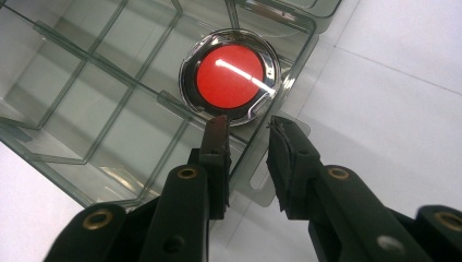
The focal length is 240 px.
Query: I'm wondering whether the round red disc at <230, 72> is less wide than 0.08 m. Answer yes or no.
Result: yes
